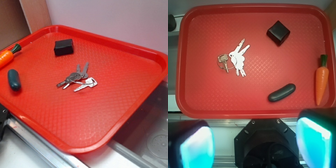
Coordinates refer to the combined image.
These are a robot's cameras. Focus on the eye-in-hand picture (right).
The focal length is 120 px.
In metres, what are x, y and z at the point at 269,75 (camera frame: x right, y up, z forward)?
(0.046, 0.024, 0.305)

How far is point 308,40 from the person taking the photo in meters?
0.311

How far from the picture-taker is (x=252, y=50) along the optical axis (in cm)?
31.2

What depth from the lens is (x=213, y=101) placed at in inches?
11.82

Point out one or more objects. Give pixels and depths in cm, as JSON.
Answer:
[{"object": "black block", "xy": [278, 32], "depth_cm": 29.3}, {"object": "carrot", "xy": [321, 81], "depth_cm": 28.4}, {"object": "dark oblong capsule", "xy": [281, 92], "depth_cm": 28.5}, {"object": "red tray", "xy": [255, 105], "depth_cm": 29.7}]

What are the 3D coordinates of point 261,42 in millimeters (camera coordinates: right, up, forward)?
(26, 113, 314)

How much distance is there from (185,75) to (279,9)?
317 mm

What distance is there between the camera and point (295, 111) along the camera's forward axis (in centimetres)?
28.4

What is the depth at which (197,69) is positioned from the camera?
30.9 centimetres

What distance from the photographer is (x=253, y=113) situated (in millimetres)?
281

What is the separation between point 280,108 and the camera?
0.970ft

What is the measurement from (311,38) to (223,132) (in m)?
0.348

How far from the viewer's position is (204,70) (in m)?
0.309

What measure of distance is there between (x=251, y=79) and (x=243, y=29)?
141 mm

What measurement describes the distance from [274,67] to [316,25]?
0.178 m
